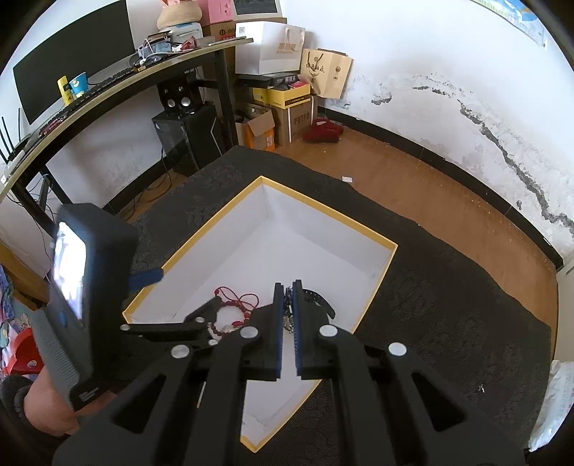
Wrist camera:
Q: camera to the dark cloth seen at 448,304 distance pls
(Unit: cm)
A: Roughly 31.8 cm
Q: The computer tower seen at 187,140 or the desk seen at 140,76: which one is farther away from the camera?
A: The computer tower
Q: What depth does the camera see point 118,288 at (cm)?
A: Roughly 8.6 cm
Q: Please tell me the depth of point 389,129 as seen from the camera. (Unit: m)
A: Roughly 1.305 m
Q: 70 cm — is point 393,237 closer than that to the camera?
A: Yes
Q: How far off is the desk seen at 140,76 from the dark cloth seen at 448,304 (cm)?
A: Roughly 98.1 cm
